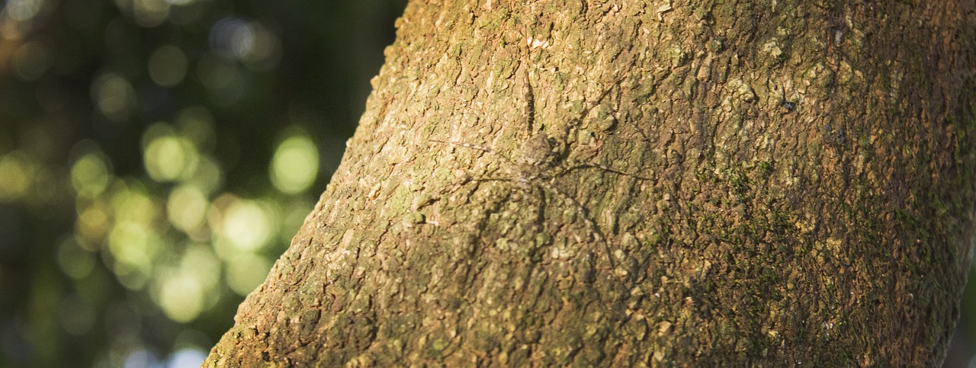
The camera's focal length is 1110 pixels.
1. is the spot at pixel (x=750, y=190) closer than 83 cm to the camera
yes
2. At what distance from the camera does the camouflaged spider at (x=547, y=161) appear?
About 34.9 cm from the camera.
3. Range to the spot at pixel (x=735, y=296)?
It's 34.3 cm away.
